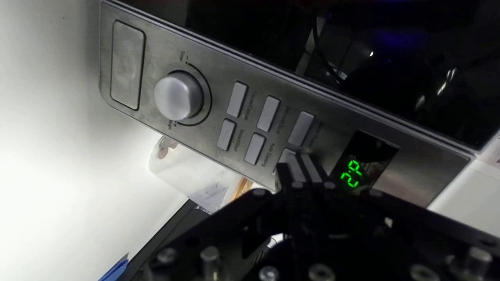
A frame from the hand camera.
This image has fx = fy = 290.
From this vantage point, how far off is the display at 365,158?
Maybe 17 cm.
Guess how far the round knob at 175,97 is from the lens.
Approximately 19 cm.
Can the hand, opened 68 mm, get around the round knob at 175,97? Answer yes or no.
Yes.
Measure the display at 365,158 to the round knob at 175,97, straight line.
I get 13 cm.
